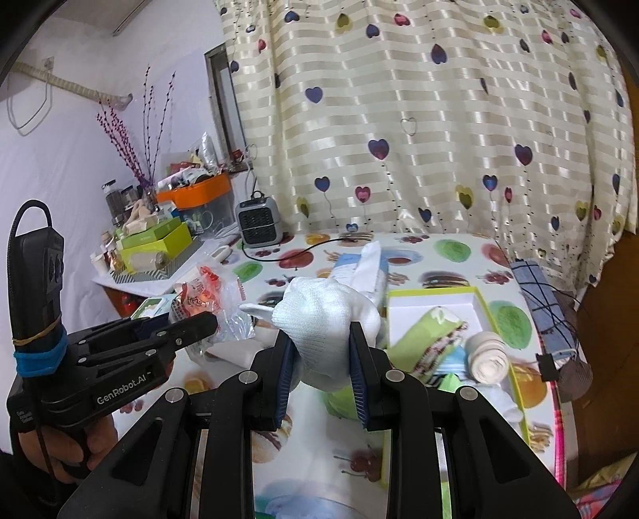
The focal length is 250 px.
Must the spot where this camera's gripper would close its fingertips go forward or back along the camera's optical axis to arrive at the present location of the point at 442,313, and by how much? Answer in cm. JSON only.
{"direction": "forward", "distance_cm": 13.1}

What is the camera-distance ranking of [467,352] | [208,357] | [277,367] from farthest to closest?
[208,357]
[467,352]
[277,367]

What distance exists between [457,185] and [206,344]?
72.8 centimetres

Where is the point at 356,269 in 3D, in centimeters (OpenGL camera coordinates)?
(5.6, -0.2, -36.1)

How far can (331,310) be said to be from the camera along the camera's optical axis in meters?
0.111

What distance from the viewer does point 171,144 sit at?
82.7cm

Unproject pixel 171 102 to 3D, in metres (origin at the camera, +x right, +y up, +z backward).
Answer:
(-0.620, 0.697, -0.722)

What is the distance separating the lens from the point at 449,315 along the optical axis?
256 mm

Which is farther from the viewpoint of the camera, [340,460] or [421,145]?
[421,145]

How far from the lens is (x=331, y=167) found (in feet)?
2.226

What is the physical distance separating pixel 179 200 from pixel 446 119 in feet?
2.941

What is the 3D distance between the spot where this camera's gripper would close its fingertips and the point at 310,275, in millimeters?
384

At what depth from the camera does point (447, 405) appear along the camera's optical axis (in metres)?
0.064

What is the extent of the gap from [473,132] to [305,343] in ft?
2.257

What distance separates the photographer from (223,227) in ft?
2.986

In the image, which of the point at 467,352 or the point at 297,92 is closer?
the point at 467,352

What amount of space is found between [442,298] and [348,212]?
44.4 cm

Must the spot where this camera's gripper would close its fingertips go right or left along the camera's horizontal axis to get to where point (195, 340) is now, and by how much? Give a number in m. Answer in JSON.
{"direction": "left", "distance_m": 0.086}

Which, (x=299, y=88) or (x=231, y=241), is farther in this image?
(x=231, y=241)

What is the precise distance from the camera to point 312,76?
1.765 feet

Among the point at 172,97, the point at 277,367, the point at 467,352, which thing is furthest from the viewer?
the point at 172,97

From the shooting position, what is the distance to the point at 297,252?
617 mm

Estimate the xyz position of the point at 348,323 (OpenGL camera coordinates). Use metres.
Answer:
(0.014, -0.026, -0.112)

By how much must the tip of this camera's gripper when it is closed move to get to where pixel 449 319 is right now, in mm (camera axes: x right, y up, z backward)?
(152, -24, -122)

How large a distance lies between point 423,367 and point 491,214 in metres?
0.600

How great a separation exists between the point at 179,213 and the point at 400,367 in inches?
34.70

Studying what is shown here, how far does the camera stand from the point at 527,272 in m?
0.563
